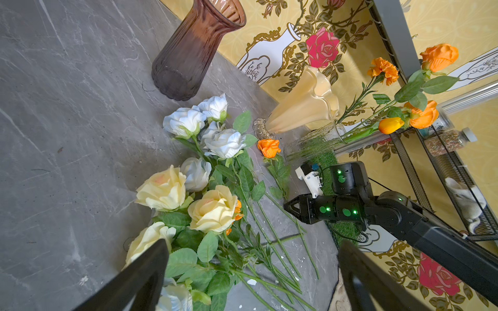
Query: To center the gripper on the soft cream bloom at 161,192, go left or right? Tell me briefly.
Result: Left, that's it.
Query: If I'm looking through this camera, how far away is the soft cream bloom at 161,192, in centimetres? Answer in a sentence.
Result: Its depth is about 24.0 cm.
